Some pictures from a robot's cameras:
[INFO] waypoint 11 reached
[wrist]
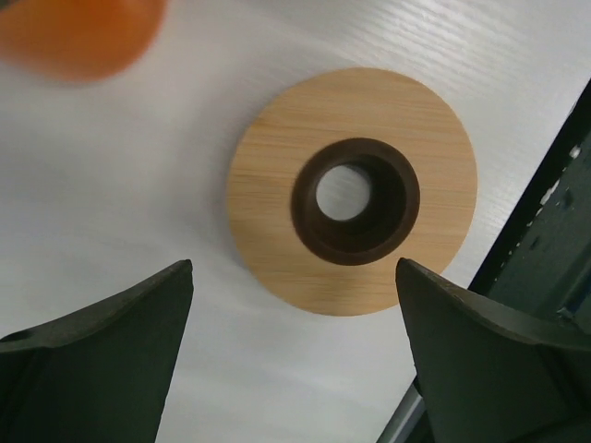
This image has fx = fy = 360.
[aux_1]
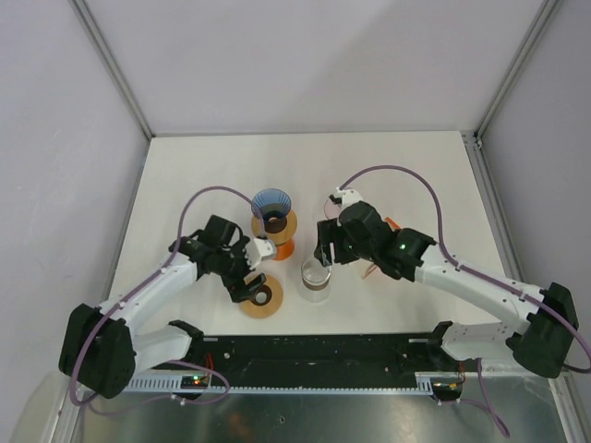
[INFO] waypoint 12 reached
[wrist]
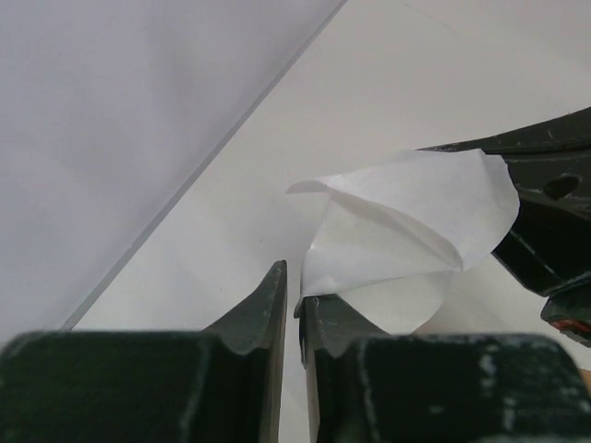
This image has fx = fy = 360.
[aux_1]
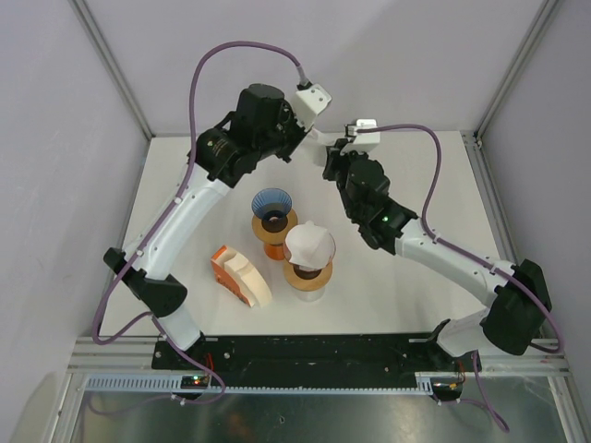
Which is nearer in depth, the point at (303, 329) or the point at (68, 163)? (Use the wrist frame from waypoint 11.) the point at (68, 163)
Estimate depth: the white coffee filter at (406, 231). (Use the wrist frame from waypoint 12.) 124 millimeters
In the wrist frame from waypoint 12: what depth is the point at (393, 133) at 527 millimeters
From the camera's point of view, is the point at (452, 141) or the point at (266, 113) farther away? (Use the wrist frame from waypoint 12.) the point at (266, 113)
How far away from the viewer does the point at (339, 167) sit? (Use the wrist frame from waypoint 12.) 547 millimeters
